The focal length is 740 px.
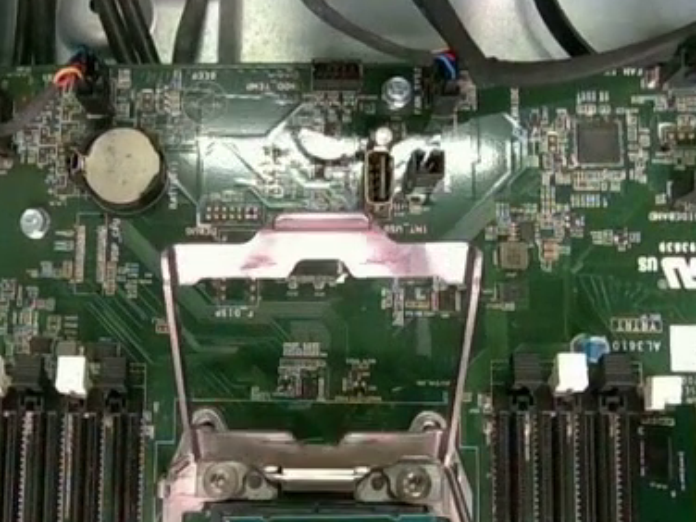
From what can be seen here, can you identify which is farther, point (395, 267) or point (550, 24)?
point (550, 24)

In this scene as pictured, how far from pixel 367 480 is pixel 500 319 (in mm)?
53

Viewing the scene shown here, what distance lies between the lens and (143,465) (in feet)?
0.575

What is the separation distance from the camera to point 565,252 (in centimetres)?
19.3

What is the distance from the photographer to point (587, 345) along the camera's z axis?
0.182m

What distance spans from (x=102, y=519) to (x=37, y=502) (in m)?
0.017

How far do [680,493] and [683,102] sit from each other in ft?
0.333

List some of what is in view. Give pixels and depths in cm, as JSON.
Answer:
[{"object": "cpu cover", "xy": [319, 248], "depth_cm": 13.9}]

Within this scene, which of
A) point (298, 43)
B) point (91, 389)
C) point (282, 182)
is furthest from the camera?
point (298, 43)

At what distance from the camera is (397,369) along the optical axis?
0.185 meters

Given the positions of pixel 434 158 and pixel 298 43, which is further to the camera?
pixel 298 43

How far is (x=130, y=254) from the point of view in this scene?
0.186m

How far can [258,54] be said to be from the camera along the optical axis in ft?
0.704

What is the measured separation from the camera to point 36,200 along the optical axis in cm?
18.8

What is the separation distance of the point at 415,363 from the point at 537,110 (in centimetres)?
7.4

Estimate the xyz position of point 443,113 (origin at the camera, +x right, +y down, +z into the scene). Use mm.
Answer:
(24, -38, 197)

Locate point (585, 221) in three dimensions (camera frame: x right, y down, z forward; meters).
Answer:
(0.060, -0.010, 0.195)

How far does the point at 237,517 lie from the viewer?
0.497 ft
